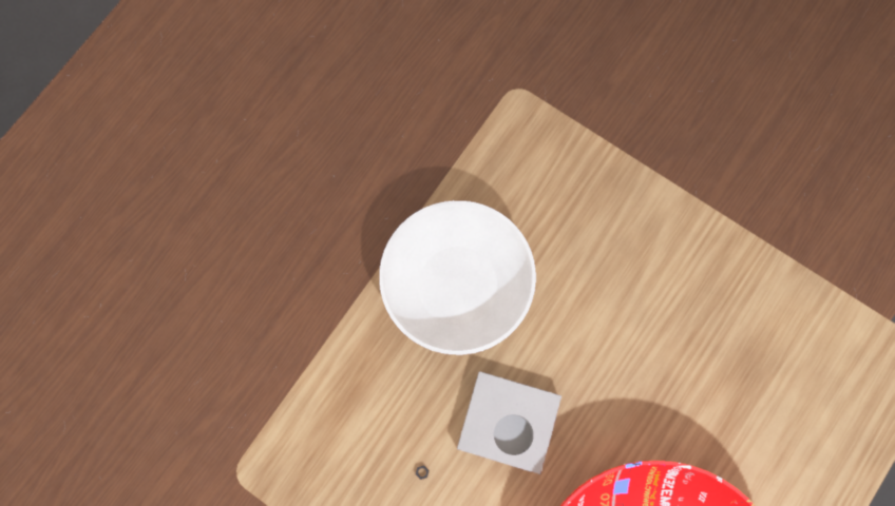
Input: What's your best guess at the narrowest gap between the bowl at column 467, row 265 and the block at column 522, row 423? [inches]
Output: 0.6 in
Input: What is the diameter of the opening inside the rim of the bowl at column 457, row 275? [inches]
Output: 4.5 in
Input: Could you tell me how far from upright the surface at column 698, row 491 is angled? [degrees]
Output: 33 degrees
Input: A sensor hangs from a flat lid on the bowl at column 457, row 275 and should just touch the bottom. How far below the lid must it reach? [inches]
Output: 1.6 in
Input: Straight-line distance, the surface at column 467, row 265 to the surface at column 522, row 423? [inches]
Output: 5.2 in
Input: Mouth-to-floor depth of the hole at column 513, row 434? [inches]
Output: 0.7 in
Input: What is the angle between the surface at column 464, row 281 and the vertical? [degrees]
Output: 90 degrees
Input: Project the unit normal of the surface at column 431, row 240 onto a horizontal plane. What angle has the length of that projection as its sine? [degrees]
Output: 40 degrees
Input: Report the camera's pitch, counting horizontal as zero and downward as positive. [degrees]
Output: 78 degrees
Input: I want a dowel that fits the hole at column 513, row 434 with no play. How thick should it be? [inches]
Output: 1.2 in
